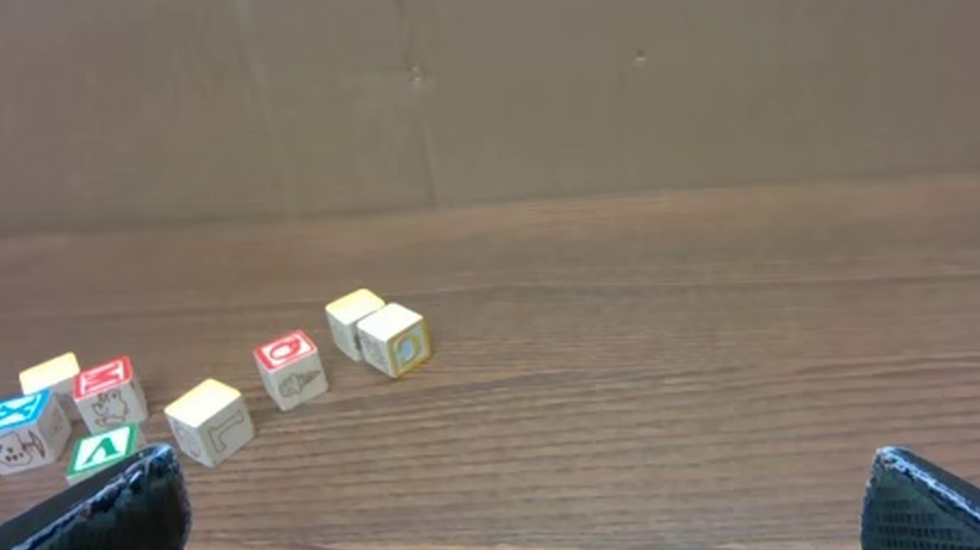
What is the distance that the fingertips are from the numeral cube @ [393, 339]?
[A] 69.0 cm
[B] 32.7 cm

B

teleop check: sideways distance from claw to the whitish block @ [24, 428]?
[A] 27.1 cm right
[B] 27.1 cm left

B

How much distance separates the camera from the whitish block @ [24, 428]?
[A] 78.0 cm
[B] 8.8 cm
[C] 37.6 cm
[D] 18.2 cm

C

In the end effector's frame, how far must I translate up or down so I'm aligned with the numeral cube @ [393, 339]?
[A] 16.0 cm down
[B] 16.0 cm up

A

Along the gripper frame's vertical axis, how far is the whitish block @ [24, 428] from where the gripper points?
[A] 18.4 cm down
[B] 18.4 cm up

A

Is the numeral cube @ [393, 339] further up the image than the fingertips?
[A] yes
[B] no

A

